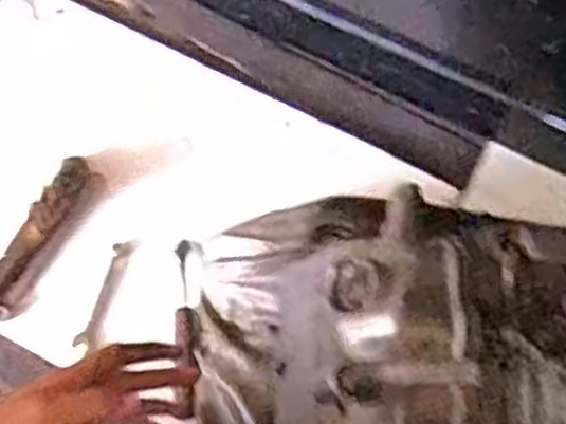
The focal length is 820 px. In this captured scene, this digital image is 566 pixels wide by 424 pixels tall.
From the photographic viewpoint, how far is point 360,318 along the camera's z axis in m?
0.491

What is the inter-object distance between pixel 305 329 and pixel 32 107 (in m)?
0.446

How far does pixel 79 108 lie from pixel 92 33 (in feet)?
0.298

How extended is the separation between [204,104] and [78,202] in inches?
6.48

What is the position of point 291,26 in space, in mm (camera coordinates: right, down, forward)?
(3, -185, 874)

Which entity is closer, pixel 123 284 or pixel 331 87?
pixel 123 284

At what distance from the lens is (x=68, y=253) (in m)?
0.765

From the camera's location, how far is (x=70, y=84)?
83.4 cm

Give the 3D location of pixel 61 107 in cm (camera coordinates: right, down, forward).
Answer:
(-22.3, -10.8, 82.2)

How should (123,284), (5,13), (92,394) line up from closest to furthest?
(92,394)
(123,284)
(5,13)

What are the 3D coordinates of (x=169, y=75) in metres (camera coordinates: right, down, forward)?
(-0.117, -0.139, 0.850)

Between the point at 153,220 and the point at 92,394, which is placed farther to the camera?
the point at 153,220

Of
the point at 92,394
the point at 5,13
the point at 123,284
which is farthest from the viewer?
the point at 5,13

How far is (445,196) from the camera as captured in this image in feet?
2.864

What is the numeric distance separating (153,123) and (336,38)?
7.88 inches

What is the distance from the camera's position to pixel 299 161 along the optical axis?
0.864 meters

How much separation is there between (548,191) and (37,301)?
51.8 cm

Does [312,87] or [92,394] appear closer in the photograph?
[92,394]

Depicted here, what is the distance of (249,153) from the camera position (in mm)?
845

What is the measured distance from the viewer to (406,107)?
0.907 m

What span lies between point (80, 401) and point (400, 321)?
0.607 feet

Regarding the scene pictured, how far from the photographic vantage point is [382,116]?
92.1 cm

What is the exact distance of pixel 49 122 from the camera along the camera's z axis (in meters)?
0.814
